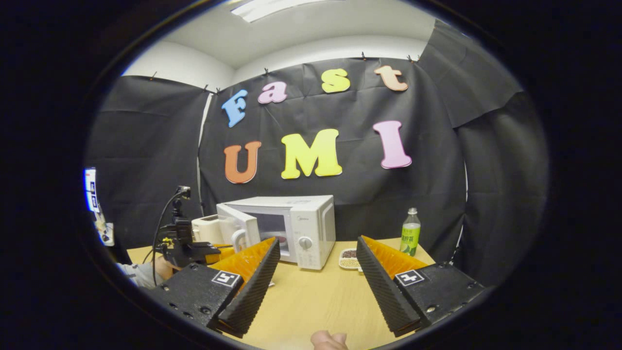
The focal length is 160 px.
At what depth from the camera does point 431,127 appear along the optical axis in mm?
670

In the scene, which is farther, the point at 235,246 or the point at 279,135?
the point at 279,135

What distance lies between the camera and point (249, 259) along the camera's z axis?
0.096 m

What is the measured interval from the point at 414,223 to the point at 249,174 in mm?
933

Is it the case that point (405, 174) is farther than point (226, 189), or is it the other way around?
point (226, 189)

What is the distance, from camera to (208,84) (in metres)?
1.029

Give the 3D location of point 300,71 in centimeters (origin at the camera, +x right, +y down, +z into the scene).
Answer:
(-8.7, -91.9, 90.4)

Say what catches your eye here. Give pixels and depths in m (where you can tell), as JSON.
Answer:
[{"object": "microwave", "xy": [291, 228], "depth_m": 0.464}, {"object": "bench", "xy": [311, 301]}, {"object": "bottle", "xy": [409, 232], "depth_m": 0.391}]

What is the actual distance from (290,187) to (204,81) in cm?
151.9

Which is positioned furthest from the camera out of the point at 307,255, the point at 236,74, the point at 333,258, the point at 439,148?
the point at 236,74

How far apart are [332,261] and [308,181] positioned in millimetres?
501

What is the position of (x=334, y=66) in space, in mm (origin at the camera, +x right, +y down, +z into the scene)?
(161, -928, 848)

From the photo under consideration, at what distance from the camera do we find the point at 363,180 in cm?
76.9

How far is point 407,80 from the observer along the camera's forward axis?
70.5cm

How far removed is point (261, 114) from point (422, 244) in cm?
140.1

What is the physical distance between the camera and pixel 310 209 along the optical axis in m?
0.418

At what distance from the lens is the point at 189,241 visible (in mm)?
209

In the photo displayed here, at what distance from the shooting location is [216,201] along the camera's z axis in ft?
3.240
